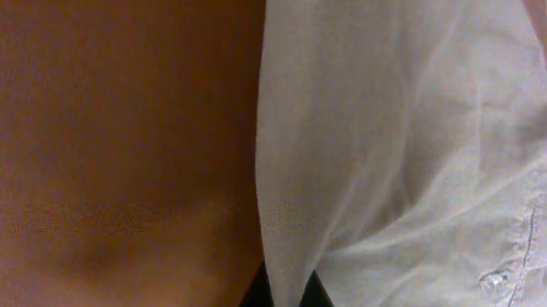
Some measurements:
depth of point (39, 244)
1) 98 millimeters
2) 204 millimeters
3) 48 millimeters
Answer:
1)
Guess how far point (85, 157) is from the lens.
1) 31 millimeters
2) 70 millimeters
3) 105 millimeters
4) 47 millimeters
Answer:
3)
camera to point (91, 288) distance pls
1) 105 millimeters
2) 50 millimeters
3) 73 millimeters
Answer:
1)
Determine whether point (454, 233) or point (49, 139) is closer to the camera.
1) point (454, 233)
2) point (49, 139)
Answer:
2)
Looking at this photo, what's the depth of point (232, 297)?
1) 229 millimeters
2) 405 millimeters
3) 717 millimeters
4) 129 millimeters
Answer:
4)
